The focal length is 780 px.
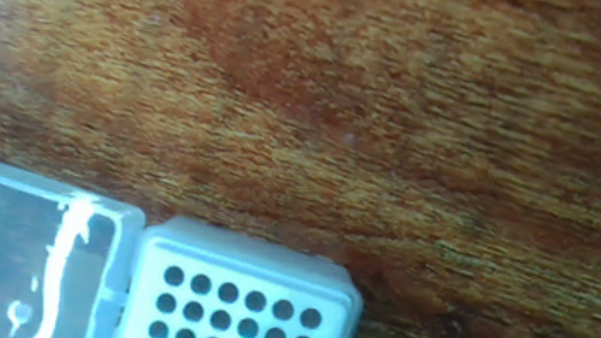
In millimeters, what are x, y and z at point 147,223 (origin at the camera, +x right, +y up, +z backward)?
(-68, -24, -343)

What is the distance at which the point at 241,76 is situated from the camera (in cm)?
33.8

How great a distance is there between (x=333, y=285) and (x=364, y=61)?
0.329 ft

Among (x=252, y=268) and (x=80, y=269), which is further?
(x=80, y=269)

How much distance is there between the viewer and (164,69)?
338 millimetres

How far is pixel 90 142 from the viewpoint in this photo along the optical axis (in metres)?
0.341

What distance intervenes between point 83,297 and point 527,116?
209mm

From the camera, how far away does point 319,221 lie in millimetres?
342

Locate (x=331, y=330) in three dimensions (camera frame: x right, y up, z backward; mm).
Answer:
(11, -59, -287)

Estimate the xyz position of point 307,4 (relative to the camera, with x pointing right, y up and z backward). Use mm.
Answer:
(3, 71, -335)

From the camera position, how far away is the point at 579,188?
33.9cm

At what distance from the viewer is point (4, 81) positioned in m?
0.339

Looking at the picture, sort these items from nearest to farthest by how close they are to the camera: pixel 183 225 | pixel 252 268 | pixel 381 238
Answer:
pixel 252 268 → pixel 183 225 → pixel 381 238

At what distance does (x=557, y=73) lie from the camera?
335 millimetres

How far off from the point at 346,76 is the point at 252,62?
0.042 metres

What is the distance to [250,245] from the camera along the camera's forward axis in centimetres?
32.6

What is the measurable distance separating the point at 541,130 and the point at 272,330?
0.144 meters

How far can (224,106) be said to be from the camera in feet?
1.112

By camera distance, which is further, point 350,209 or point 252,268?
point 350,209

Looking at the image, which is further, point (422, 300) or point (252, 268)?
point (422, 300)

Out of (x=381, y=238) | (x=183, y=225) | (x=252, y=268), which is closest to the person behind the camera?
(x=252, y=268)

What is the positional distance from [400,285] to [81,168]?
149 mm
